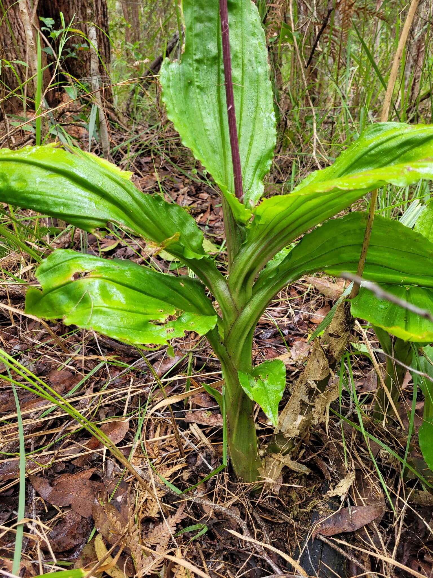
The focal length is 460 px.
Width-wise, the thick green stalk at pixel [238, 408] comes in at 3.4 centimetres.
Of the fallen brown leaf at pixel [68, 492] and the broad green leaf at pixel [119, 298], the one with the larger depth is the fallen brown leaf.
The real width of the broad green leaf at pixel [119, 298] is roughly 8.0 centimetres.
